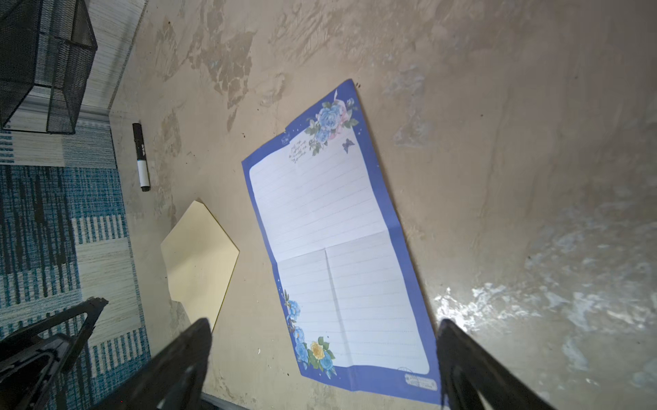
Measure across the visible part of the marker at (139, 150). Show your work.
Real span ≈ 14.9 cm
Endpoints: (135, 123), (145, 191)
Apparent span = sqrt((145 - 135)^2 + (191 - 123)^2) = 69 px
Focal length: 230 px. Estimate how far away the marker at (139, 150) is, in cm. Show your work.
Distance from the camera = focal length * real span / apparent span = 230 * 14.9 / 69 = 49.7 cm
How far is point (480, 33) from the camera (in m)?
0.15
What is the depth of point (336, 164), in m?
0.22
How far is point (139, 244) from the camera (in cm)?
60.5
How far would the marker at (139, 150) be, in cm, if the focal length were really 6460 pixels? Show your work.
Distance from the camera = focal length * real span / apparent span = 6460 * 14.9 / 69 = 1395.0 cm
